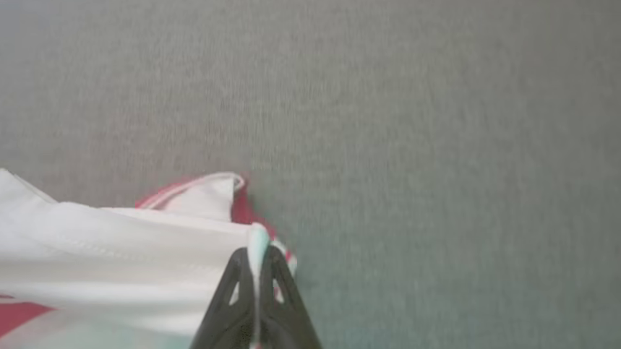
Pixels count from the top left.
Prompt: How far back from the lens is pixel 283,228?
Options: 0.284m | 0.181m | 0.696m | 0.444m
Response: 0.181m

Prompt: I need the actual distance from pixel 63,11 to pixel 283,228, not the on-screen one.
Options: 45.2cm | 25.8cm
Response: 25.8cm

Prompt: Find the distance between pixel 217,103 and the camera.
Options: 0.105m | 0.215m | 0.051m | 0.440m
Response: 0.215m

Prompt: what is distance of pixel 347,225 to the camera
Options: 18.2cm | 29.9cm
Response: 18.2cm

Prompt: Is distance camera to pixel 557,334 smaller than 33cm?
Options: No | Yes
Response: Yes

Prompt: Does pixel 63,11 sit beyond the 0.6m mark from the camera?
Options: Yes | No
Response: No

